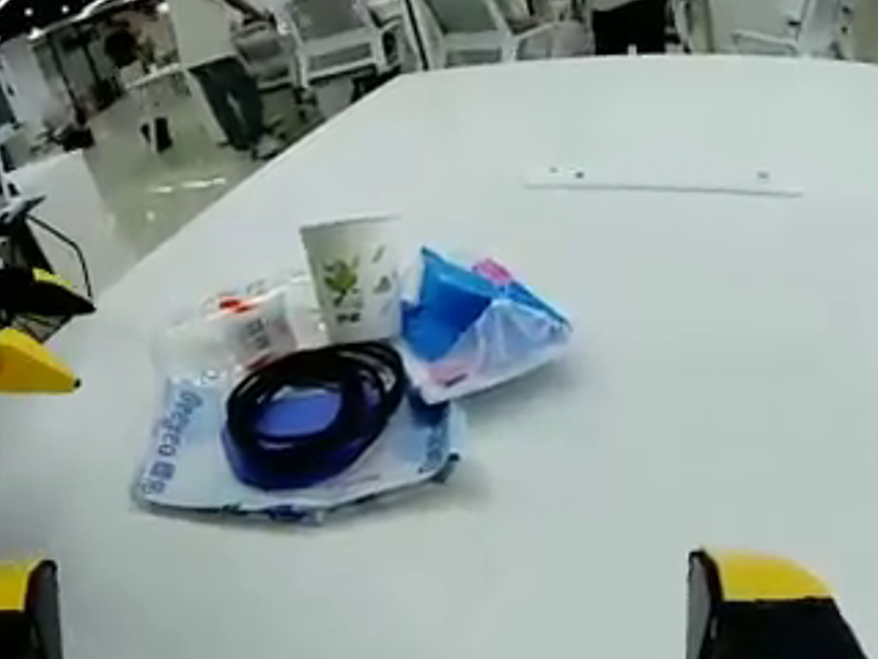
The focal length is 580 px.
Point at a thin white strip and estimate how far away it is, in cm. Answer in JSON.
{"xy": [662, 177], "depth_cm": 50.9}
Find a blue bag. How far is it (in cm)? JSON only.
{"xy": [478, 317], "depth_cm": 34.0}
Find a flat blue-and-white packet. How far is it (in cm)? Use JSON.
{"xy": [215, 454], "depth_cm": 35.9}
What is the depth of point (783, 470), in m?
0.23
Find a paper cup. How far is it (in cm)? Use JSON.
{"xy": [358, 267], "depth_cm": 36.9}
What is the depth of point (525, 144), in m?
0.66
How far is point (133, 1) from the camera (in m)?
4.87
